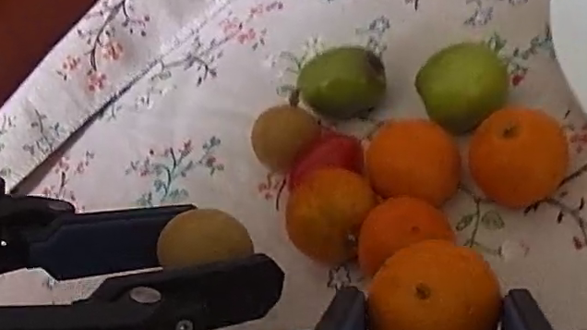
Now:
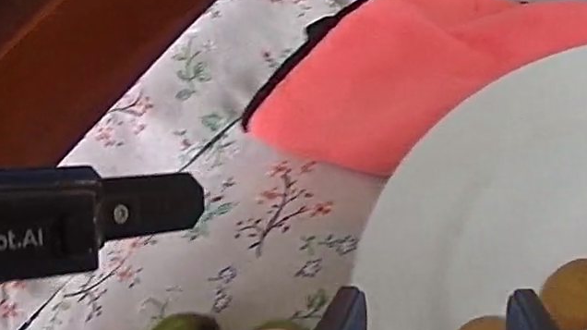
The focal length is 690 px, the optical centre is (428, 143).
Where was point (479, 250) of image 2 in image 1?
out of view
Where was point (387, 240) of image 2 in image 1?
out of view
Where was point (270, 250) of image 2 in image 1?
[430, 3]
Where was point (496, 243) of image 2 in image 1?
out of view
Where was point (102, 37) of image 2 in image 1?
out of view
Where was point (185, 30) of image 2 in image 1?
out of view
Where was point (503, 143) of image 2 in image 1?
out of view
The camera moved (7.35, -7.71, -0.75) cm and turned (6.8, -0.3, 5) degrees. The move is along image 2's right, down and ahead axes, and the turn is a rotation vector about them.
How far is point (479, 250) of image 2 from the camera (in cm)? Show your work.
Same point in image 1: out of view, so can't triangulate
Depth ≈ 26.4 cm
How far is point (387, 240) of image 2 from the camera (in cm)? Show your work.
Same point in image 1: out of view, so can't triangulate
Depth ≈ 27.4 cm
